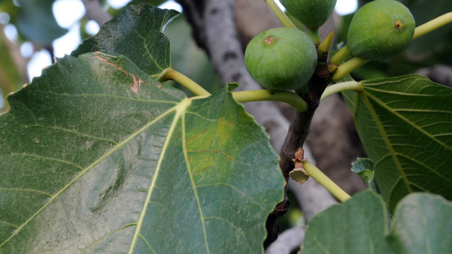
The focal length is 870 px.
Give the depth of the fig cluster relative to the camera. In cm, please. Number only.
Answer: 45.1
